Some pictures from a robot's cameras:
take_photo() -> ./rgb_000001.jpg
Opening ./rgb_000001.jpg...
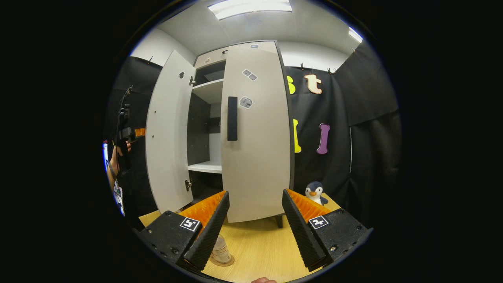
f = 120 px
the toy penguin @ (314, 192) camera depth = 0.449 metres.
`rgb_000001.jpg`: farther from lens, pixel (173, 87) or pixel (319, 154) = Pixel (319, 154).
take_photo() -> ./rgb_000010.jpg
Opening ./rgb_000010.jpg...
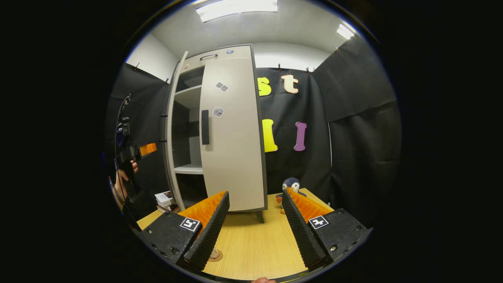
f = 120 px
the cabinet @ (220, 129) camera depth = 0.431 metres.
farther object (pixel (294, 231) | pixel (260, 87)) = Pixel (260, 87).
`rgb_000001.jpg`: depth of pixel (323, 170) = 0.859 metres.
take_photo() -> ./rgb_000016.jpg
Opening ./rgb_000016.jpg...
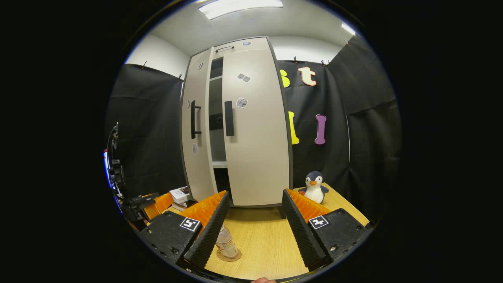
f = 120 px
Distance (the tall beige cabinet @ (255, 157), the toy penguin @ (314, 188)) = 0.336 metres.
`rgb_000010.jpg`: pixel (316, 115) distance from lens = 0.935 metres.
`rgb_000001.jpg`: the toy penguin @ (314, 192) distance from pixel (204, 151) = 0.688 metres.
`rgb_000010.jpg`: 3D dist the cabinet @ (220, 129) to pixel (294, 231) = 0.424 metres.
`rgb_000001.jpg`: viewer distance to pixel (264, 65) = 0.324 metres.
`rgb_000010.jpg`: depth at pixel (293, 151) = 0.973 metres.
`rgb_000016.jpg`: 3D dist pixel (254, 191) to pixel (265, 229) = 0.213 metres.
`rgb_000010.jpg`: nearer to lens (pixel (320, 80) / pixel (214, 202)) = Pixel (214, 202).
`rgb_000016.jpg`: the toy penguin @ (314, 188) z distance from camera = 0.477 metres.
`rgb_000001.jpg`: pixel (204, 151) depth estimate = 0.730 metres.
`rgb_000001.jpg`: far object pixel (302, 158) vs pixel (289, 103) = Pixel (302, 158).
